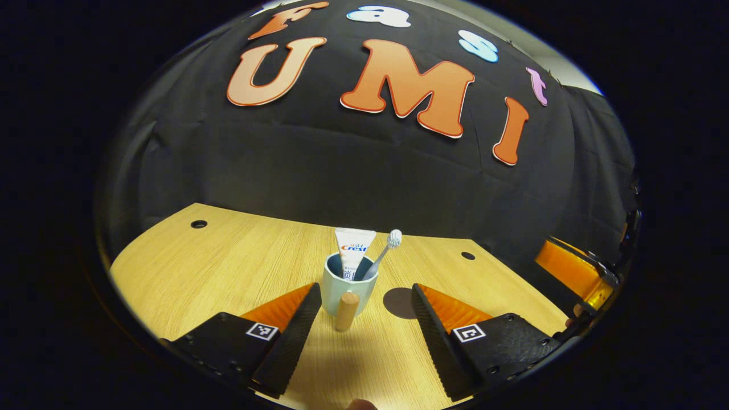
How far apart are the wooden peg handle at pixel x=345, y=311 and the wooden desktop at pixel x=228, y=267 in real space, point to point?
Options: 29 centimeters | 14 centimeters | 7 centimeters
29 centimeters
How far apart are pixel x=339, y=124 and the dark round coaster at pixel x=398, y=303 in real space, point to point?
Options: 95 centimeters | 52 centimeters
52 centimeters
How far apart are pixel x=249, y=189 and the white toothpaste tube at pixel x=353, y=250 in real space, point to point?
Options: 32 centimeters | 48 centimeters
48 centimeters
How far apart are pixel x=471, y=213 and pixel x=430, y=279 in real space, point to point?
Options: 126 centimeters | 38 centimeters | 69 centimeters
38 centimeters
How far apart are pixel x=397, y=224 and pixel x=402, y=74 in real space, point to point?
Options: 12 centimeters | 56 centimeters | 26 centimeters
56 centimeters
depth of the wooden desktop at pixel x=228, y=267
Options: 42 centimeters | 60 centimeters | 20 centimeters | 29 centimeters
29 centimeters
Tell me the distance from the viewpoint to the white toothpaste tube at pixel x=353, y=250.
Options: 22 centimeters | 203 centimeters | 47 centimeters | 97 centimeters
22 centimeters
